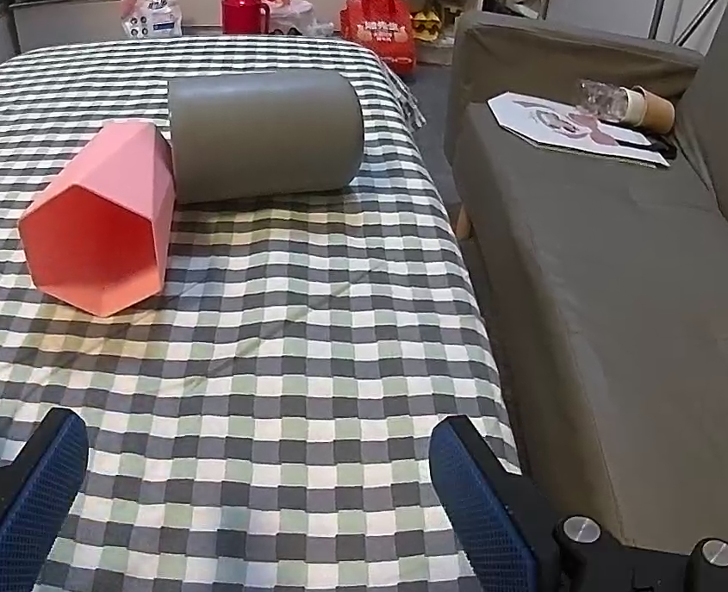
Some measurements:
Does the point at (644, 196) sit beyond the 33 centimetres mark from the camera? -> Yes
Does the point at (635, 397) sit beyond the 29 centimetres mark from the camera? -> Yes
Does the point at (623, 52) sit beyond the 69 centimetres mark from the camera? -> Yes
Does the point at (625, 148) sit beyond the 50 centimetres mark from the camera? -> Yes
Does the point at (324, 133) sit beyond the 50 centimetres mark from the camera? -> No
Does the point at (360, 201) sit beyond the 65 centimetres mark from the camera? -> No
